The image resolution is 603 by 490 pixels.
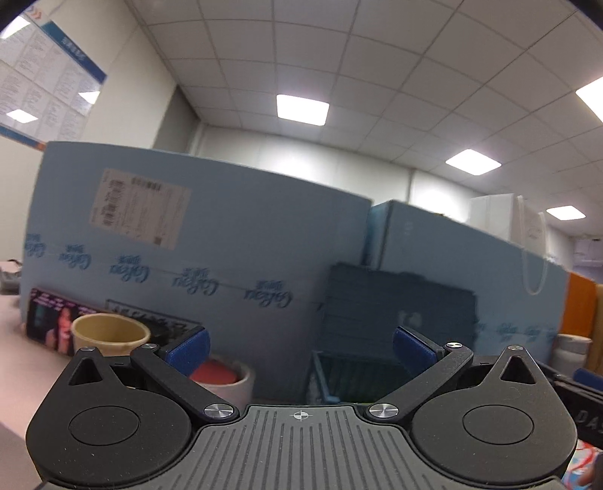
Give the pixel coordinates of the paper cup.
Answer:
[109, 336]

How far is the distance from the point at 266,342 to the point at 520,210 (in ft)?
1.456

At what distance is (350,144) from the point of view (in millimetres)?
3713

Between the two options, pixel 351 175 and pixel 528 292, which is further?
pixel 351 175

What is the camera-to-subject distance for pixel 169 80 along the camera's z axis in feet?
7.966

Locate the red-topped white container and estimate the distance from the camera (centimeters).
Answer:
[222,377], 25.5 centimeters

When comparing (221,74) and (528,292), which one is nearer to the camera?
(528,292)

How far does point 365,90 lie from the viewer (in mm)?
2328

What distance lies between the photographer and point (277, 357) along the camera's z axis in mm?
322

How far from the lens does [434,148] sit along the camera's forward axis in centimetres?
312.1

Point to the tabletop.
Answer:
(15,362)

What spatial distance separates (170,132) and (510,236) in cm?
357.1

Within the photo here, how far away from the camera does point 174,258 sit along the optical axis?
0.297 meters

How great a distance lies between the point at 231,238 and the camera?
30.8cm

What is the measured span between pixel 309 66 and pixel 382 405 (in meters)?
2.733

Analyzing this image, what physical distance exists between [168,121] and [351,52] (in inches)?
87.10

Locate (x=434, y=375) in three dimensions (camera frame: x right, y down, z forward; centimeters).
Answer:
(4.1, 3.6, 7.6)

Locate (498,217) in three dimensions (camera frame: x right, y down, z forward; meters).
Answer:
(0.333, -0.074, 0.392)

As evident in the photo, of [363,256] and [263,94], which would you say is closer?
[363,256]

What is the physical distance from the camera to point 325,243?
0.325 m
